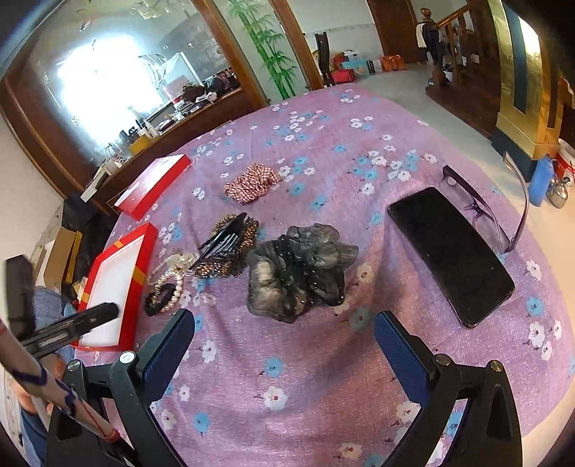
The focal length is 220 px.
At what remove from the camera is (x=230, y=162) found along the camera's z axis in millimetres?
467

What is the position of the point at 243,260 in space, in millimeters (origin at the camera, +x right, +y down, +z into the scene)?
(-49, 15, 261)

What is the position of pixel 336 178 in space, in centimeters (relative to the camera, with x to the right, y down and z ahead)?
(7.7, -10.1, 30.3)

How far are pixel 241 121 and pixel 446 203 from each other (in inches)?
25.63

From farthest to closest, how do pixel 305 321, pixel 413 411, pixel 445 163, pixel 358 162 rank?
1. pixel 358 162
2. pixel 445 163
3. pixel 305 321
4. pixel 413 411

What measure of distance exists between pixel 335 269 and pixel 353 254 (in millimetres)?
19

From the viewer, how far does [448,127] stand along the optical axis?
1.36 m

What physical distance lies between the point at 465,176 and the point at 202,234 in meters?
0.41

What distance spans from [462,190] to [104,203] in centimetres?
164.1

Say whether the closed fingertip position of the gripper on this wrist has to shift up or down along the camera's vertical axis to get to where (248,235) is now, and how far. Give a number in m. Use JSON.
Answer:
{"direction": "up", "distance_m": 0.051}

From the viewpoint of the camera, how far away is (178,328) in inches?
3.51

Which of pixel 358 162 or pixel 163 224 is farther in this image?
pixel 163 224

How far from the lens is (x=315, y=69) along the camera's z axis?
63.3 cm

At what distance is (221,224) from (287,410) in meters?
0.28

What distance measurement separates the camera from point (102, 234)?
3.402 ft

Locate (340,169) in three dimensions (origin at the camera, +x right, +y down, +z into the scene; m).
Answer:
(0.086, -0.120, 0.313)

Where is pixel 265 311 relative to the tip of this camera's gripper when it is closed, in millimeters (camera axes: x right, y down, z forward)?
(-17, 18, 54)

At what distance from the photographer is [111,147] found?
2.449 feet

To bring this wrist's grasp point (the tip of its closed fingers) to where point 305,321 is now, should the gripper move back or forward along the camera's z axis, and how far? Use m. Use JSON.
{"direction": "forward", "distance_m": 0.074}

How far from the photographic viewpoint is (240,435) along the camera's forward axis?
5.79 inches

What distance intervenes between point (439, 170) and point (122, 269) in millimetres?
612

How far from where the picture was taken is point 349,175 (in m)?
0.30

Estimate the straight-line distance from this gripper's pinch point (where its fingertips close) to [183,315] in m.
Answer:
0.06

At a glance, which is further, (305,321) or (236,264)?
(236,264)

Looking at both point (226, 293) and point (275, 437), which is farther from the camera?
point (226, 293)

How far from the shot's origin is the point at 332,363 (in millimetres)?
170

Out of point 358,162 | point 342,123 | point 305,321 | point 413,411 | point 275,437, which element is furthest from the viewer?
point 342,123
